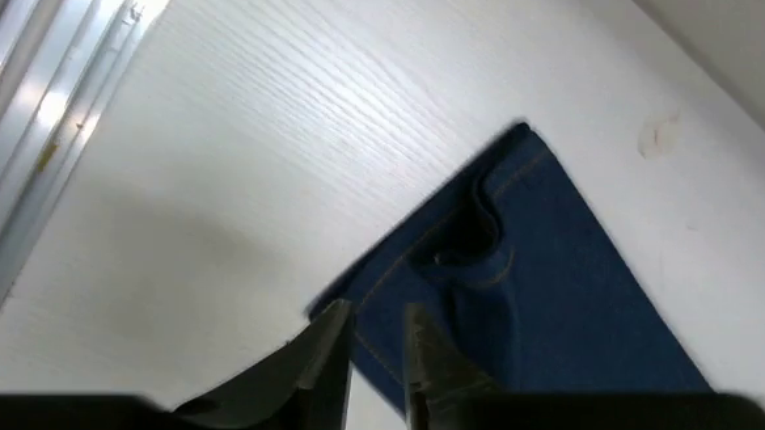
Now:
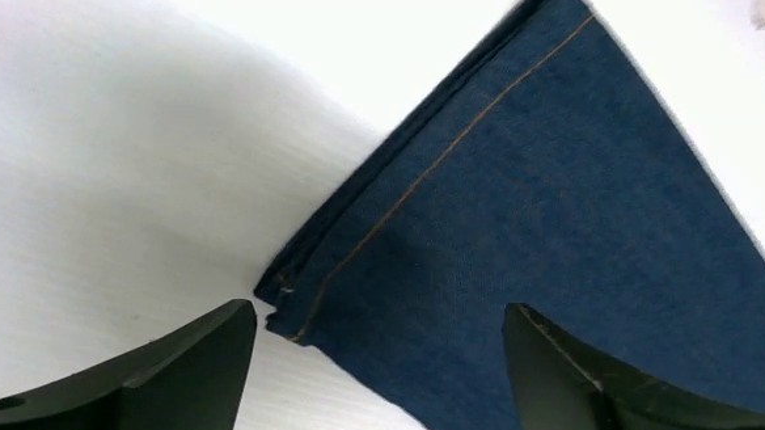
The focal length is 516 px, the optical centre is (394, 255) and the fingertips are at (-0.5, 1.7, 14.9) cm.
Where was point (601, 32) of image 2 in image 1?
[552, 158]
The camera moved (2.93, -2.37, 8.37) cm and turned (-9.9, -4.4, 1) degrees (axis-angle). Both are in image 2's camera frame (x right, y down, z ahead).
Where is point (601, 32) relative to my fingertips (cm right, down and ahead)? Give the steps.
In image 1: (552, 158)
Lens distortion: too large to triangulate
Depth by eye ≈ 19.3 cm
Right of the camera = (x − centre x) × depth / focal length = (601 − 394) × 19.3 / 516 = 7.7 cm
Down from the camera = (y − centre y) × depth / focal length = (32 − 255) × 19.3 / 516 = -8.3 cm
Offset = (right, down, depth) − fingertips = (7.7, -8.3, 19.3) − (-0.5, 1.7, 14.9) = (8.2, -10.0, 4.4) cm
If I closed now, would that point be between the fingertips? no
